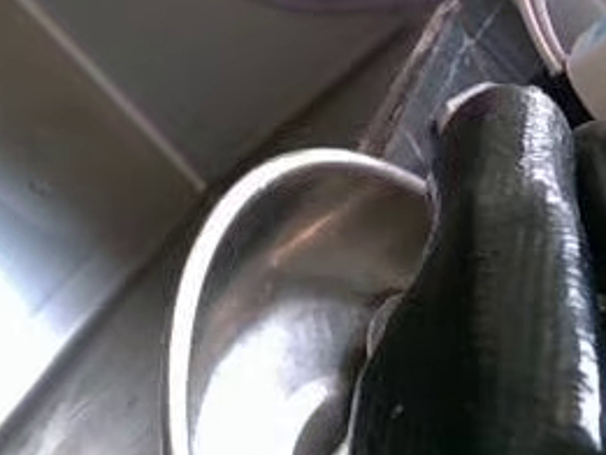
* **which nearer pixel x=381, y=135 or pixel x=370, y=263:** pixel x=370, y=263
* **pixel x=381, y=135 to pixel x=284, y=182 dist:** 0.14 m
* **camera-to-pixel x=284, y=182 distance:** 0.22 m
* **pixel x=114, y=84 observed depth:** 0.64 m
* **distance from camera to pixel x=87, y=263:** 0.56 m
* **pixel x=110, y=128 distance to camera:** 0.63 m
